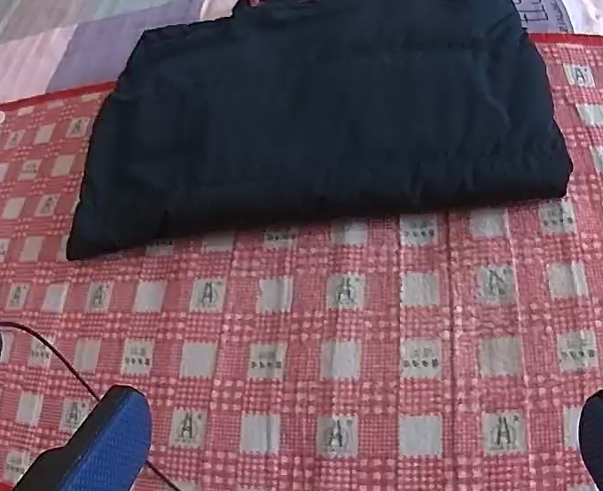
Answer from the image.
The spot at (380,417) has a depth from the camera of 500 mm.
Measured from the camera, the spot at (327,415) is 514 mm away.
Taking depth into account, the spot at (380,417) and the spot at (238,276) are 227 mm apart.
